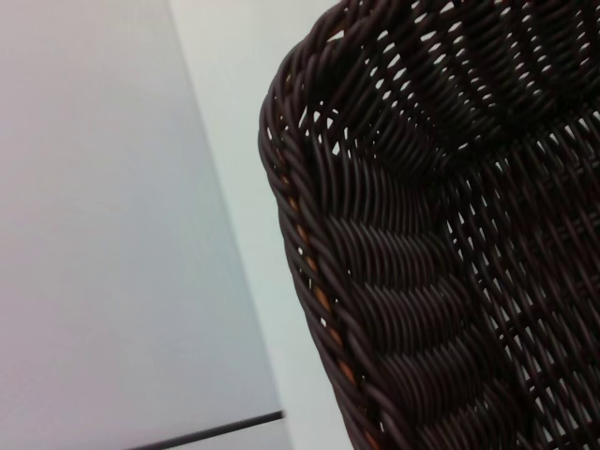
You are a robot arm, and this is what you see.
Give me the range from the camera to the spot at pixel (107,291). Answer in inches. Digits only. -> 11.0
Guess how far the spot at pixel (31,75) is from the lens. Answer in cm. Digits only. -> 31.0
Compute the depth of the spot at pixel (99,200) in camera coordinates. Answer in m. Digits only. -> 0.301
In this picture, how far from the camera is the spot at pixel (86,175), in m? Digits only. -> 0.303
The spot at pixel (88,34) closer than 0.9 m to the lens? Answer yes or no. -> yes
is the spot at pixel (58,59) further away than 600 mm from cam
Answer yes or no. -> no
